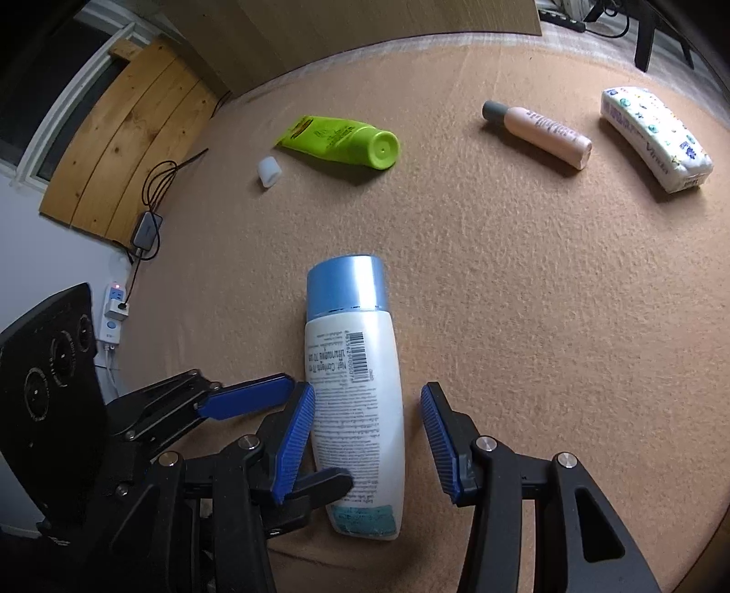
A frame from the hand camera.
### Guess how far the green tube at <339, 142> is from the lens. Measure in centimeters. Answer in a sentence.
Along the camera's viewing axis, the green tube at <339, 142> is 16.9 centimeters out.

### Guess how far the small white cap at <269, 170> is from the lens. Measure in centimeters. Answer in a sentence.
Along the camera's viewing axis, the small white cap at <269, 170> is 21.8 centimeters out.

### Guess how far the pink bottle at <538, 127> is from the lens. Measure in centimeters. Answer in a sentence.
Along the camera's viewing axis, the pink bottle at <538, 127> is 10.8 centimeters out.

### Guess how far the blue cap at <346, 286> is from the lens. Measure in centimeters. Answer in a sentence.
Along the camera's viewing axis, the blue cap at <346, 286> is 12.6 centimeters out.

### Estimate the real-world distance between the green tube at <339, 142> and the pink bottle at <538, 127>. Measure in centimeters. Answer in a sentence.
The vector from the green tube at <339, 142> to the pink bottle at <538, 127> has a length of 13.0 centimeters.

